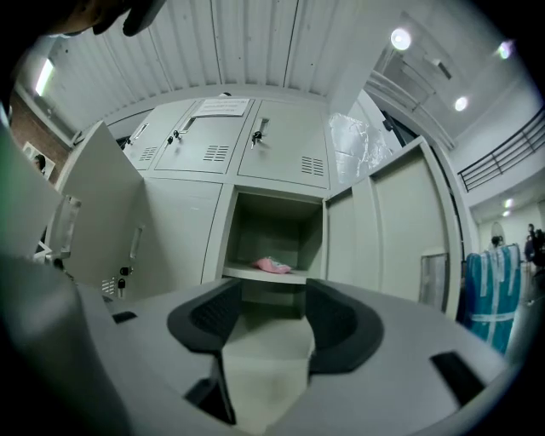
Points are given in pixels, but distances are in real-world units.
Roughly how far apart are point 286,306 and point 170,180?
2.374ft

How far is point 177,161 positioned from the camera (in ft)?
1.07

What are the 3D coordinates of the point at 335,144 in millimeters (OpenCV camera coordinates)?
(245, -277, 436)

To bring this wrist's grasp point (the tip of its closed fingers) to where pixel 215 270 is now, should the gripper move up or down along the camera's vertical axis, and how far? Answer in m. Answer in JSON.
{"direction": "down", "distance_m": 0.067}

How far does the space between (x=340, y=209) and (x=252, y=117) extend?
43.8 centimetres

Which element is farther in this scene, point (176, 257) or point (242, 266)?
point (242, 266)

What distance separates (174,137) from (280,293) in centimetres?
83.8

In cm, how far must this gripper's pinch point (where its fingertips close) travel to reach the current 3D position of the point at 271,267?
24.2

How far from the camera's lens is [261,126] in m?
0.39

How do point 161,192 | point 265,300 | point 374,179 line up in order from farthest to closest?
1. point 265,300
2. point 161,192
3. point 374,179

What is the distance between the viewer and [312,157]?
0.37 meters

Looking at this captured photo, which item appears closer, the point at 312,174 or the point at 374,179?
the point at 374,179

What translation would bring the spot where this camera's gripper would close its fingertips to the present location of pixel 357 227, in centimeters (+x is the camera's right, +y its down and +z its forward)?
(16.2, -3.0, 10.5)

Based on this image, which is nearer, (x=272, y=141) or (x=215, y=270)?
(x=215, y=270)

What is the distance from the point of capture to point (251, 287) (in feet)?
2.01

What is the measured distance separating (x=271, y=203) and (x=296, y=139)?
0.23m

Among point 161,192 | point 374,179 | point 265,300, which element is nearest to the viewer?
point 374,179

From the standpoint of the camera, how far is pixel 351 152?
45.3cm

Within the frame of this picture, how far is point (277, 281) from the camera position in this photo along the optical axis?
30.9cm

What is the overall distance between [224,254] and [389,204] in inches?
13.40

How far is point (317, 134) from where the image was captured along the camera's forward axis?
0.40 m

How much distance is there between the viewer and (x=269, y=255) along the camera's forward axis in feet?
2.17

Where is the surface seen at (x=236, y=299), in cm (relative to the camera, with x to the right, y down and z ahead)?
(-2.7, 6.2, 8.3)

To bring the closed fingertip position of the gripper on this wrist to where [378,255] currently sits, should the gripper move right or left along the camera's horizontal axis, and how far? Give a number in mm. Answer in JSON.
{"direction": "right", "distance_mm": 170}

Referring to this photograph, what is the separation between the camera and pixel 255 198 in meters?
0.38

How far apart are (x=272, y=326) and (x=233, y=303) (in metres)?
0.44

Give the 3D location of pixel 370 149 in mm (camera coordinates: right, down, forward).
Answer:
(466, -314, 487)
